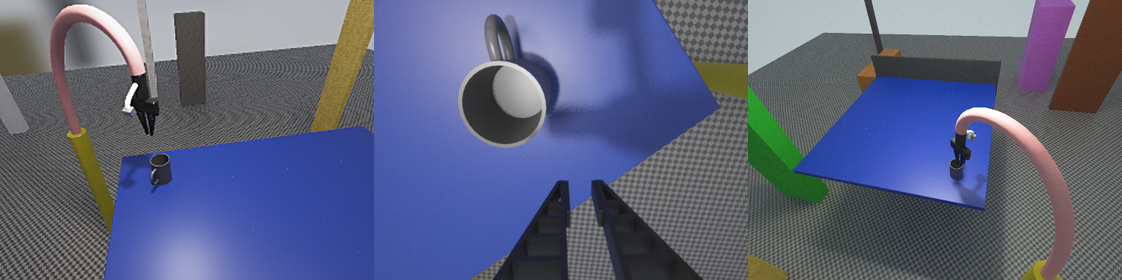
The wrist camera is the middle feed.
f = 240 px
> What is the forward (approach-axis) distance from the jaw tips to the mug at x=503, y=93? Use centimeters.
Approx. 15.5 cm.
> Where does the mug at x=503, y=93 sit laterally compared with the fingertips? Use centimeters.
7.3 cm to the left.
